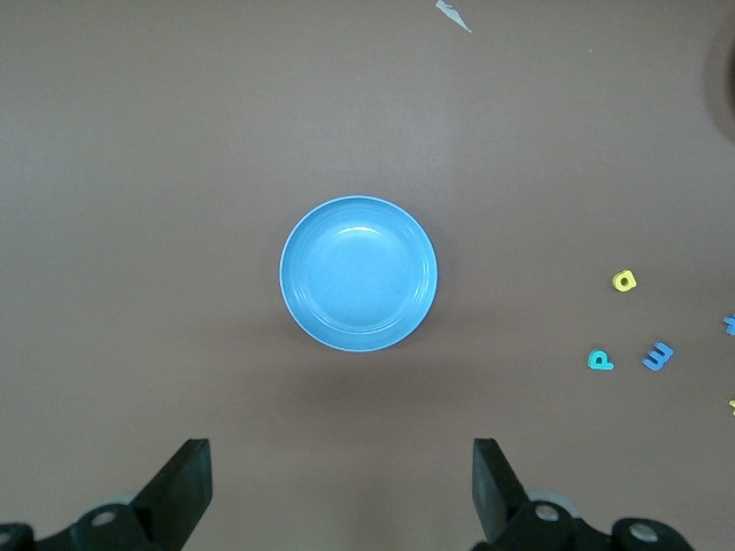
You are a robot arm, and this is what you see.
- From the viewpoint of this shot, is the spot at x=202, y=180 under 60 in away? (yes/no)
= Yes.
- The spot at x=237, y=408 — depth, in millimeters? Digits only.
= 610
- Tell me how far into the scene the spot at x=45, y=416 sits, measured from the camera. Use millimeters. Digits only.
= 615
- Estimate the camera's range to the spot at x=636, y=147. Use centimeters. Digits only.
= 55.4
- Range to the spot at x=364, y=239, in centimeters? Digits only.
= 56.9
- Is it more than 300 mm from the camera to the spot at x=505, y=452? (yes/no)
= Yes.
